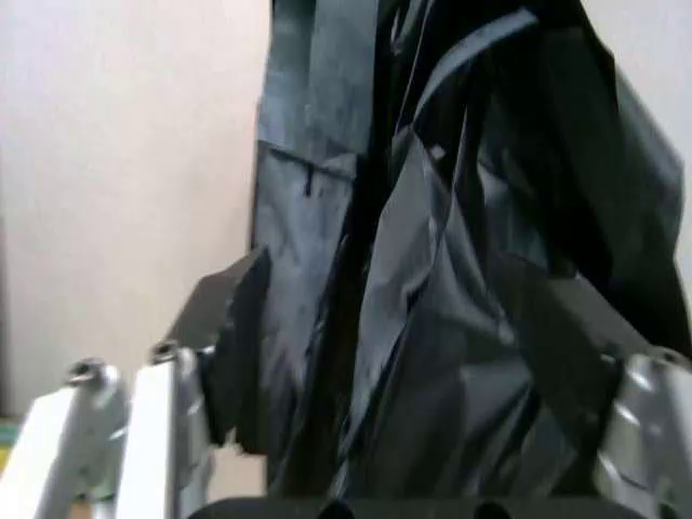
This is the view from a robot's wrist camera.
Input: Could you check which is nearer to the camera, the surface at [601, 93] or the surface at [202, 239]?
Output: the surface at [601, 93]
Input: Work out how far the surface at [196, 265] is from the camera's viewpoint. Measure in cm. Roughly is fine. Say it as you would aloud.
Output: thirty-nine centimetres
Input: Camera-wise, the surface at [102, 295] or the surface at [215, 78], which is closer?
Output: the surface at [215, 78]
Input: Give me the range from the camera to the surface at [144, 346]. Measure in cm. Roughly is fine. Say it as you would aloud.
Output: forty-three centimetres
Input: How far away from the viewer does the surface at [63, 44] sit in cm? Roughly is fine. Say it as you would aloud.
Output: forty-one centimetres
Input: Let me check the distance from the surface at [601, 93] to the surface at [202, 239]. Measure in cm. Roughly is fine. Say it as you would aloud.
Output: thirty-five centimetres
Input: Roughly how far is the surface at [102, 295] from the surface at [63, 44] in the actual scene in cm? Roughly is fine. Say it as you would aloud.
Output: twenty-three centimetres
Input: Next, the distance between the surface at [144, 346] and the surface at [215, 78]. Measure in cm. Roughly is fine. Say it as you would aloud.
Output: twenty-six centimetres
